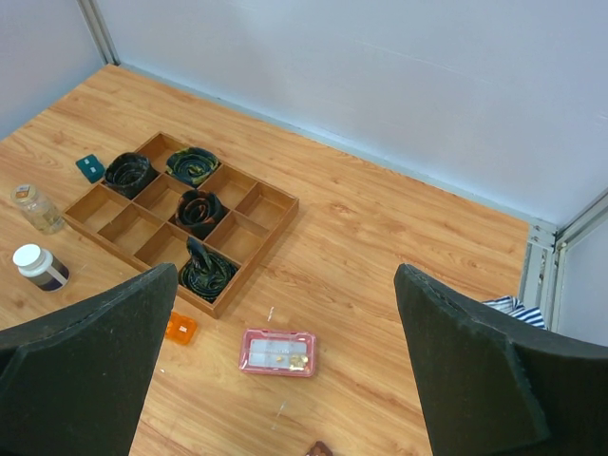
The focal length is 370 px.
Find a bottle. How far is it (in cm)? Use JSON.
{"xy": [36, 263], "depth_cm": 56.5}
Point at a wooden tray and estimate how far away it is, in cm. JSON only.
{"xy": [136, 228], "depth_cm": 69.7}
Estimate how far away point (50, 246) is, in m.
0.673
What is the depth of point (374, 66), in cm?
68.8
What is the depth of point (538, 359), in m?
0.062
